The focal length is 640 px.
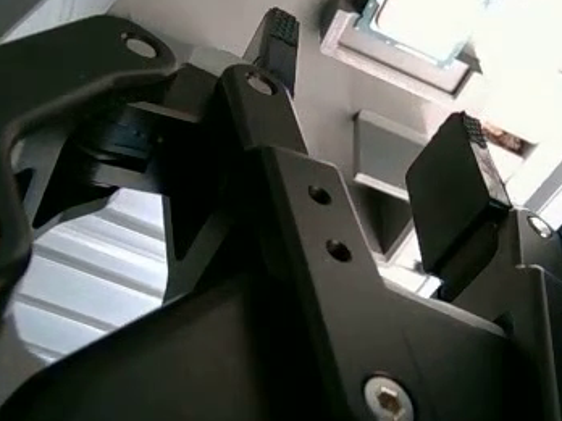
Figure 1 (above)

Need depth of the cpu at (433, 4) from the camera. Close to 21.2 cm.
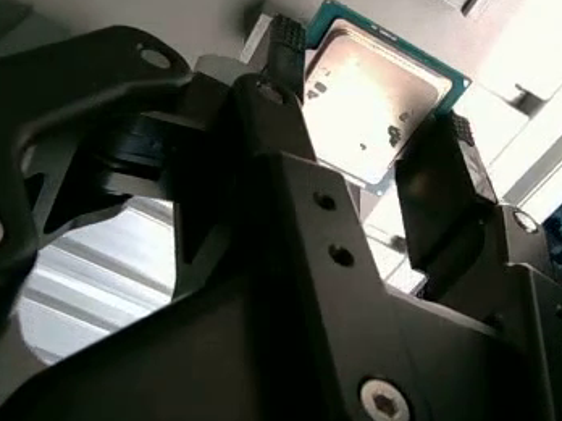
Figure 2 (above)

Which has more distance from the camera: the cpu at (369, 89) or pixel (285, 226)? Probably the cpu at (369, 89).
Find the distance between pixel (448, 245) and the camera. It's about 13.6 cm away.
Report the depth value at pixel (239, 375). Roughly 7.2 cm.
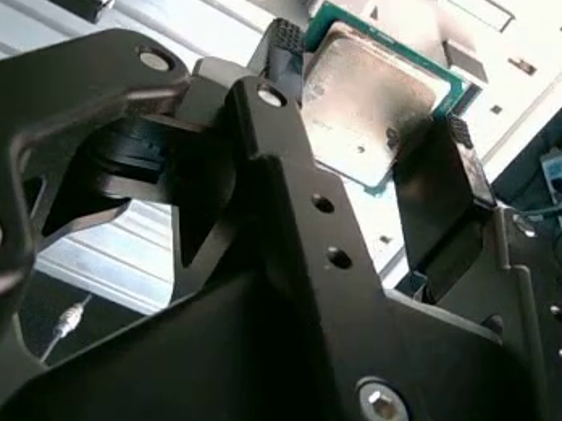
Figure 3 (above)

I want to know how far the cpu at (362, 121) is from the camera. Roughly 15.1 cm from the viewpoint.
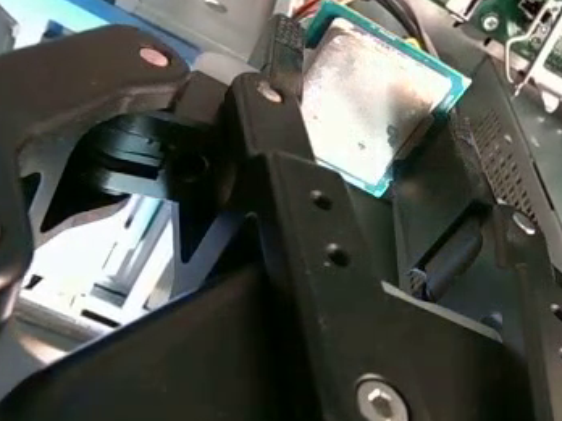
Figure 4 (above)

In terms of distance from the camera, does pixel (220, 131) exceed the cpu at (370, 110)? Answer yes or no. No.
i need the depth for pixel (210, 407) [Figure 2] Roughly 6.7 cm.
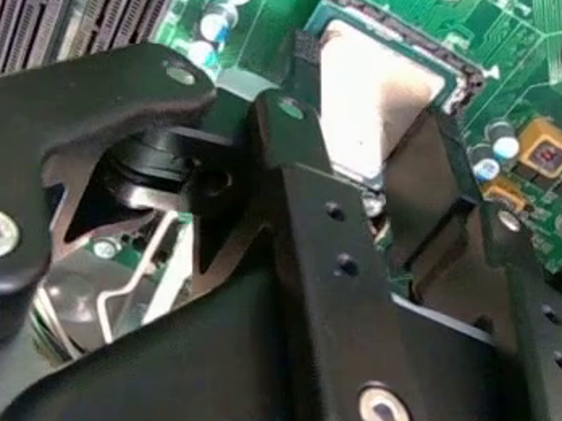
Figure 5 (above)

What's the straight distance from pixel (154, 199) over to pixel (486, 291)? About 5.9 cm.
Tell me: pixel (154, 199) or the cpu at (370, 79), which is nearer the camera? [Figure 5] It looks like pixel (154, 199) is nearer.
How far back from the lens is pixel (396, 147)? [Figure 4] That's 15.8 cm.
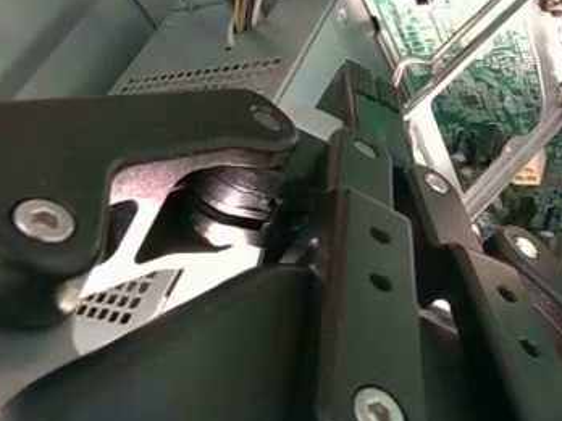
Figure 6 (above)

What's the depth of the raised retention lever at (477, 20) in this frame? Estimated at 18.8 cm.
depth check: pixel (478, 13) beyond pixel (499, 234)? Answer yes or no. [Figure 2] Yes.
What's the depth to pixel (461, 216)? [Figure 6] Estimated at 12.5 cm.
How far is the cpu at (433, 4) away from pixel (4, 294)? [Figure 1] Straight line: 18.3 cm.
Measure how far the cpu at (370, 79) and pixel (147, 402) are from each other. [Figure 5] Roughly 10.3 cm.
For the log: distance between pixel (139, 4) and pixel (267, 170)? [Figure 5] Roughly 6.6 cm.
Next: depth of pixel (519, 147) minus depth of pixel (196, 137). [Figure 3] My estimate is 41.0 cm.
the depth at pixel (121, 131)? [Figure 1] Maybe 10.7 cm.
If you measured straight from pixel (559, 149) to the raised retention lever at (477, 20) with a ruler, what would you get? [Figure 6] That's roughly 6.2 cm.
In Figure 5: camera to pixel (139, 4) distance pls That's 14.3 cm.
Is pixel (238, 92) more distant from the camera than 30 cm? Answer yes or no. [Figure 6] No.
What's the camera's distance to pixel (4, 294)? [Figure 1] Roughly 6.8 cm from the viewpoint.
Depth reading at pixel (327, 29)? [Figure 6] 19.9 cm from the camera.
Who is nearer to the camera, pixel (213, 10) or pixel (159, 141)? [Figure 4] Pixel (159, 141), I think.
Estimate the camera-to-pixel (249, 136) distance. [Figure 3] Roughly 10.1 cm.
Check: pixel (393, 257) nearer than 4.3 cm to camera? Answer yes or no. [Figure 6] No.
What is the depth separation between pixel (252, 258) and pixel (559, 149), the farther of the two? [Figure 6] It's 10.0 cm deeper.
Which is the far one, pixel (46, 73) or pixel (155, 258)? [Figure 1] Looks like pixel (155, 258).
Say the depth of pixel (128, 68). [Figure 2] Looks like 10.3 cm.
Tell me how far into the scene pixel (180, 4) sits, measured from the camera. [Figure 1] That's 23.4 cm.
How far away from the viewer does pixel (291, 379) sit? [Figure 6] About 7.5 cm from the camera.
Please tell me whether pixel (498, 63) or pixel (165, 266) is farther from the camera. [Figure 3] It would be pixel (165, 266).
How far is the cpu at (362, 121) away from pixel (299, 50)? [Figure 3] Looks like 2.4 cm.
